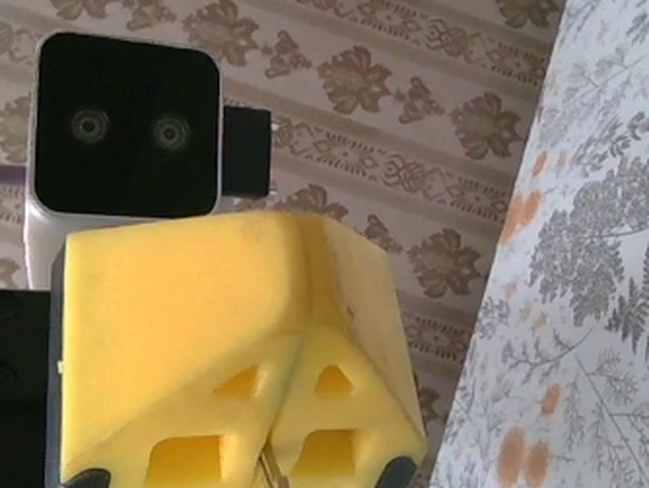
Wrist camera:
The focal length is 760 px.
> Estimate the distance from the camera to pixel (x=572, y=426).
From where the picture was taken, pixel (x=572, y=426) is about 0.423 metres away.
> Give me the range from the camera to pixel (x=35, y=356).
From the viewpoint of this photo, pixel (x=35, y=356) is 0.148 metres away.
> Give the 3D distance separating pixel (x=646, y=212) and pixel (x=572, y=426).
The 3D distance between pixel (x=646, y=212) and pixel (x=572, y=426) comes to 0.126 metres.
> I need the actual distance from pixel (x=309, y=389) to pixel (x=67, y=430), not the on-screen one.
Pixel (x=309, y=389) and pixel (x=67, y=430) are 0.030 metres apart.
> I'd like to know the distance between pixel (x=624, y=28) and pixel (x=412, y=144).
A straight line from pixel (x=624, y=28) to pixel (x=412, y=144) would be 0.252 metres long.
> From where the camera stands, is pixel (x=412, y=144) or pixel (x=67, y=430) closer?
In this photo, of pixel (x=412, y=144) and pixel (x=67, y=430), the one closer to the camera is pixel (x=67, y=430).
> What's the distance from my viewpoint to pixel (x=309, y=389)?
The image puts pixel (x=309, y=389) at a depth of 0.094 metres.
